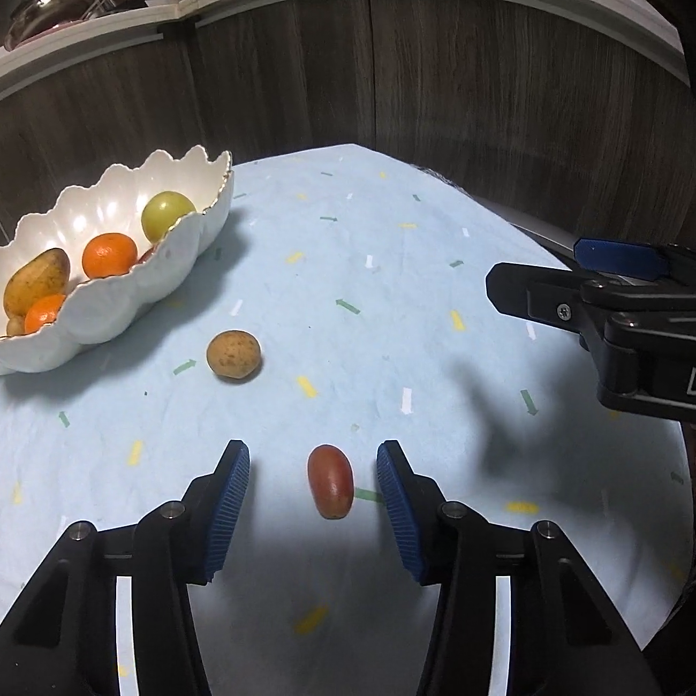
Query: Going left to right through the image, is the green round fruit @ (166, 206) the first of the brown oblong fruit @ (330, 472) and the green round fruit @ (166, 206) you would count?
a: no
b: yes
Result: b
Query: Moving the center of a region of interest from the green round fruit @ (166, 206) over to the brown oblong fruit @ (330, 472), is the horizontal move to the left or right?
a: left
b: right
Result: b
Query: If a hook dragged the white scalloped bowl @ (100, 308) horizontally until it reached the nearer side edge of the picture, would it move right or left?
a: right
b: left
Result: b
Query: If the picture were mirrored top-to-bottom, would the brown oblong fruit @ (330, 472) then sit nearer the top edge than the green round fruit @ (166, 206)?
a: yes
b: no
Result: a
